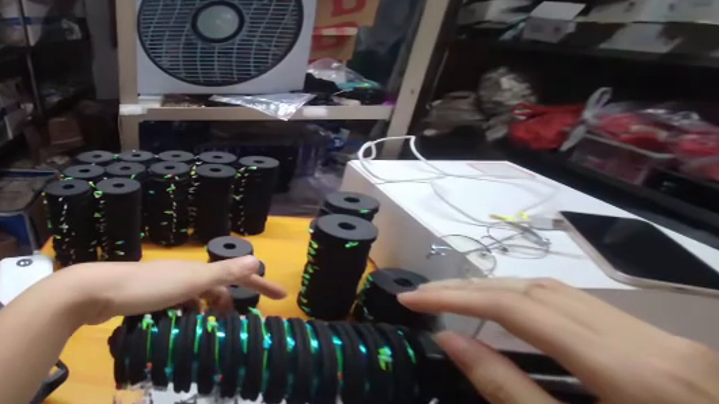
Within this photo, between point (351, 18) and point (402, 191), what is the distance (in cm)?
55.1

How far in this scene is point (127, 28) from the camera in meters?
0.556

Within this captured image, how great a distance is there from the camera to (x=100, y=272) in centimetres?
21.6

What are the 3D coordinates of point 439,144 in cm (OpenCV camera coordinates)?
(30.9, -33.2, 221.8)

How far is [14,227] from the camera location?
1.059 metres

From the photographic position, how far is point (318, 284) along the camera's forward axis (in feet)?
1.645

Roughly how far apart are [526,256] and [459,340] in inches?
11.95

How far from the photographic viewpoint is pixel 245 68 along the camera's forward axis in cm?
73.6

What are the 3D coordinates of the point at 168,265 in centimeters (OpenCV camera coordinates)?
(-10.3, 5.2, 24.2)

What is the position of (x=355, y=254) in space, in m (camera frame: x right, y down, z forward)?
(-0.006, 0.067, 0.472)

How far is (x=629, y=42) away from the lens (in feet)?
5.149

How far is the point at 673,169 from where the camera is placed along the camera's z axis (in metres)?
1.572

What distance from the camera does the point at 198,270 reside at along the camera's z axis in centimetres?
25.1

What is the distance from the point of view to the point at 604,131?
165.5 centimetres
